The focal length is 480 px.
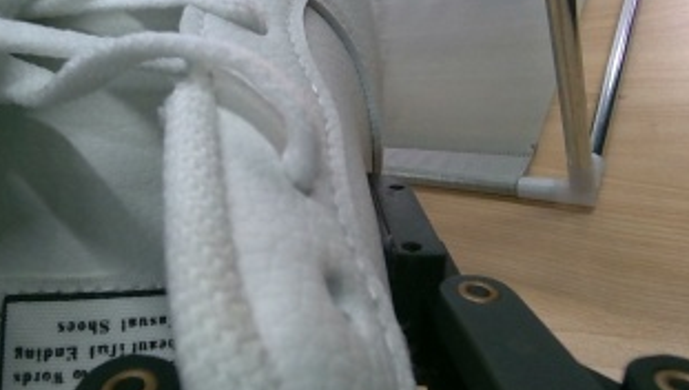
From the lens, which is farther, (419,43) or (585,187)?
(419,43)

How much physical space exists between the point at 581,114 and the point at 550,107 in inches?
3.71

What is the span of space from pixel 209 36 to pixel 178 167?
0.029 m

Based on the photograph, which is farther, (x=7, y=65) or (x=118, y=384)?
(x=7, y=65)

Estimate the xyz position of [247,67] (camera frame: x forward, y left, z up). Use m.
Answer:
(0.076, 0.016, 0.021)

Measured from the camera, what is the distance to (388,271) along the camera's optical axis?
0.277ft

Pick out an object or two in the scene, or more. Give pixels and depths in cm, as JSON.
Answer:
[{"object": "printed label", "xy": [80, 346], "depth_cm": 8.4}]

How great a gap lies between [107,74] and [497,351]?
0.073 metres

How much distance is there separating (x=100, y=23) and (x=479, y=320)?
8.4 cm

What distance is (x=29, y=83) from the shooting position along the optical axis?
80 mm

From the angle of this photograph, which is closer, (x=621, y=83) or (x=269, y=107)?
(x=269, y=107)

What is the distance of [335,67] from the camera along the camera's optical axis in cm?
9.8

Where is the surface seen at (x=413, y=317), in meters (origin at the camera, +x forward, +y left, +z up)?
(0.084, -0.012, -0.021)

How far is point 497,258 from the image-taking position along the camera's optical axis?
0.240m

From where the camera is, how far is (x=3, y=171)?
8.9 cm

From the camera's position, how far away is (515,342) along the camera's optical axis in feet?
0.214

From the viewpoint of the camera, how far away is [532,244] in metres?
0.238

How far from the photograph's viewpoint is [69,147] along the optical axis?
0.289ft
